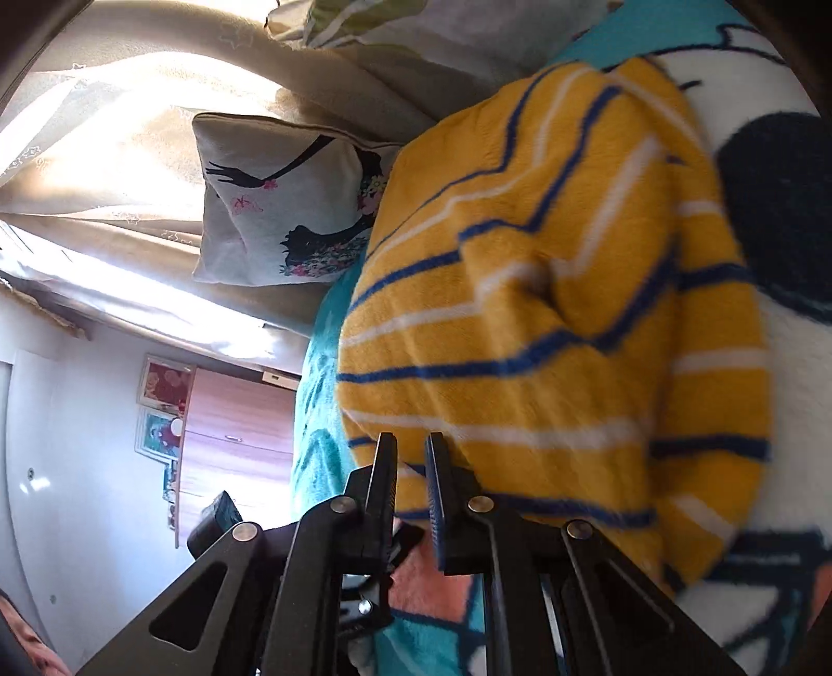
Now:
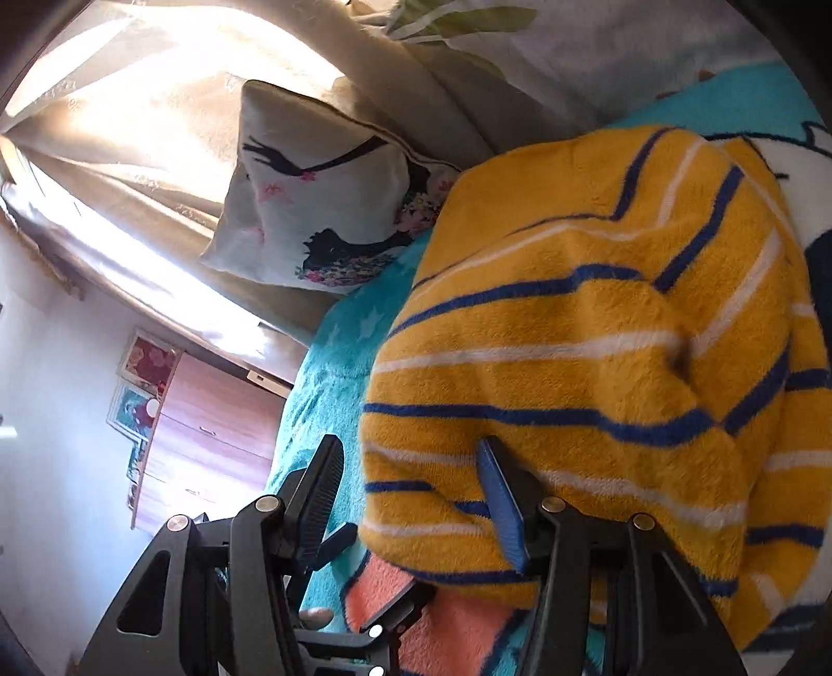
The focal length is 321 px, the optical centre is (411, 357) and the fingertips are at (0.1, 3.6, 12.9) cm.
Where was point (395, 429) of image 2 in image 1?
[358, 394]
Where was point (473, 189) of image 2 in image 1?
[408, 165]
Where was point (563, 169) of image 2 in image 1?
[469, 131]
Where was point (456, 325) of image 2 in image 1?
[388, 300]
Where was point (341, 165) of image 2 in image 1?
[297, 167]
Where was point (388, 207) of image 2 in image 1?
[349, 195]
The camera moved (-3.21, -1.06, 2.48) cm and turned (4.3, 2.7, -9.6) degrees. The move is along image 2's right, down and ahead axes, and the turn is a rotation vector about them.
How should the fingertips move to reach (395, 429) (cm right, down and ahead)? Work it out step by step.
In image 1: (358, 394)
Lens distortion: small
Corrected for the turn = (358, 394) rotated by (-4.3, -2.7, 9.6) degrees = (334, 408)
Shift in x = 334 - 395 = -61 px
Pixels from centre = 334 - 411 = -77 px
Depth = (focal length × move right - pixels from centre × move ahead) / shift = (321 × (-3.21) - (-77) × 2.48) / (-61) = (-1030.41 - (-190.96)) / (-61) = -839.45 / (-61) = 13.8 cm
Right of the camera = (x - centre x) × depth / focal length = (395 - 411) × 13.8 / 321 = -0.7 cm
Down from the camera = (y - centre y) × depth / focal length = (429 - 357) × 13.8 / 321 = 3.1 cm
Offset = (right, down, depth) - fingertips = (-0.7, 3.1, 13.8) - (0.1, 3.6, 12.9) = (-0.8, -0.5, 0.9) cm
If I closed now, would that point be between the fingertips? maybe
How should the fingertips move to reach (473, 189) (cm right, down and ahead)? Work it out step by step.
In image 1: (408, 165)
Lens distortion: large, but it mostly cancels out here
Corrected for the turn = (408, 165) rotated by (-4.3, -2.7, 9.6) degrees = (422, 197)
Shift in x = 422 - 473 = -51 px
Pixels from centre = 422 - 411 = 11 px
Depth = (focal length × move right - pixels from centre × move ahead) / shift = (321 × (-3.21) - 11 × 2.48) / (-51) = (-1030.41 - 27.28) / (-51) = -1057.69 / (-51) = 20.7 cm
Right of the camera ≈ 4.6 cm
Down from the camera ≈ -12.2 cm
Offset = (right, down, depth) - fingertips = (4.6, -12.2, 20.7) - (0.1, 3.6, 12.9) = (4.5, -15.8, 7.8) cm
If I closed now, would that point be between the fingertips? no
